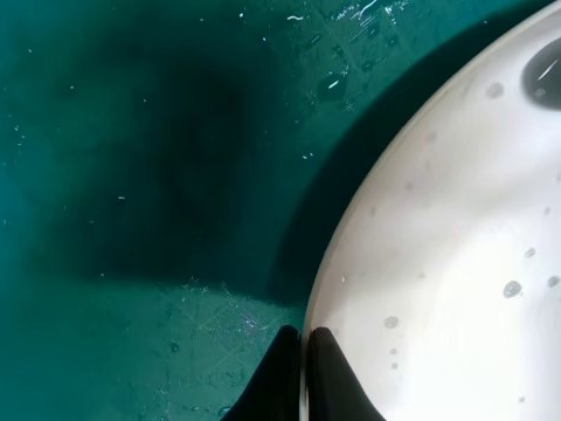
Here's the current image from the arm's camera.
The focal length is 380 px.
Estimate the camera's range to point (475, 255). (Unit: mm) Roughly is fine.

I'd say 104 mm.

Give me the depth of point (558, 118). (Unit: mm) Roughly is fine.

Around 93 mm.

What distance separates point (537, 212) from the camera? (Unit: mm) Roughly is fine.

Roughly 102 mm from the viewpoint.

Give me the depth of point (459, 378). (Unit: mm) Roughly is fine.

Close to 115 mm.

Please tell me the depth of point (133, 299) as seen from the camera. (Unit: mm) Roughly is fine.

Looks like 104 mm.

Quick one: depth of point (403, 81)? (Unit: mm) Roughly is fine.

The depth is 91 mm.

